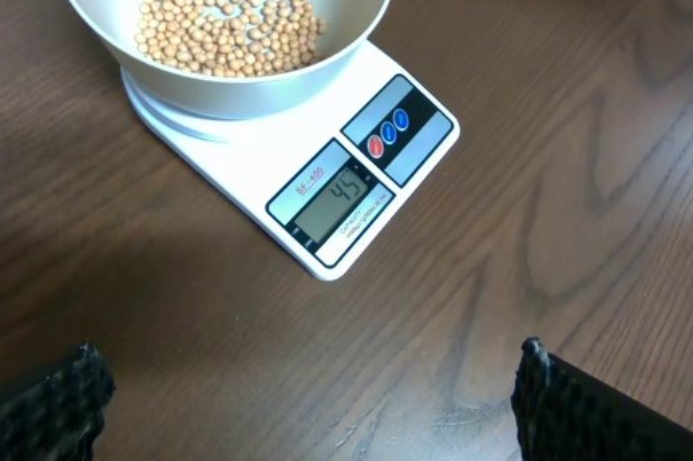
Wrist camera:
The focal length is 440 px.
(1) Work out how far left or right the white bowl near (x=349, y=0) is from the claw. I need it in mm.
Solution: 20mm right
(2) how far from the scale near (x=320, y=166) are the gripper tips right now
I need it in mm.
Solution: 191mm
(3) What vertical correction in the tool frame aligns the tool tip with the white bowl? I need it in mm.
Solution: 76mm up
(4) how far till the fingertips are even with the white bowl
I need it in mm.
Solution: 218mm
